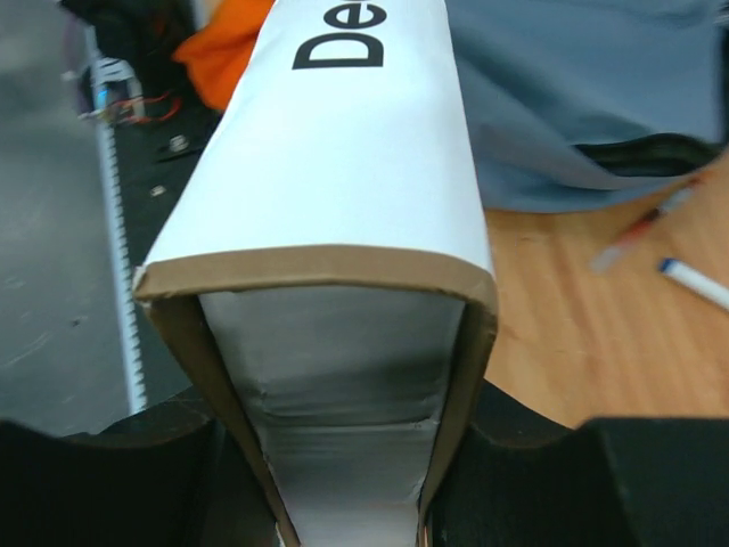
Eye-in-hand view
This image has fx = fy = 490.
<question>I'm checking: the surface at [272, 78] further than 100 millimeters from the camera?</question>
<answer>No.</answer>
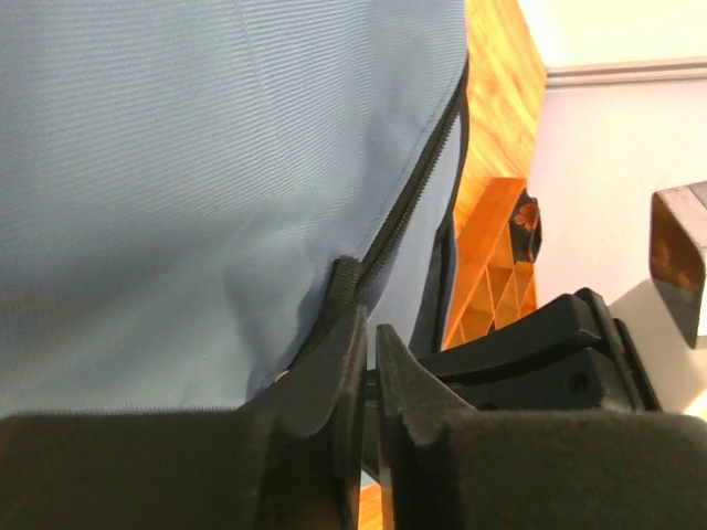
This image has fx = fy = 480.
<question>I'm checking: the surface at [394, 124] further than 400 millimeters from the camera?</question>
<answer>No.</answer>
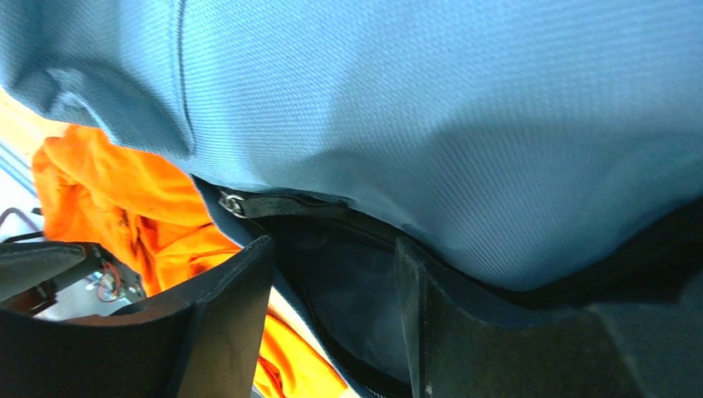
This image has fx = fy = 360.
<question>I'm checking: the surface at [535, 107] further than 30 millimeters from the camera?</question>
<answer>Yes.</answer>
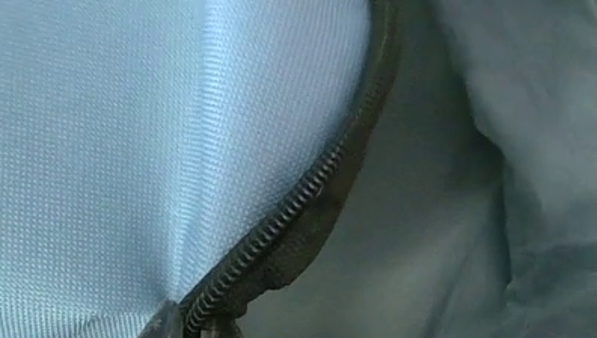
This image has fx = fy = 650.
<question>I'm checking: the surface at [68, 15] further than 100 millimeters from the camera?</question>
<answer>Yes.</answer>
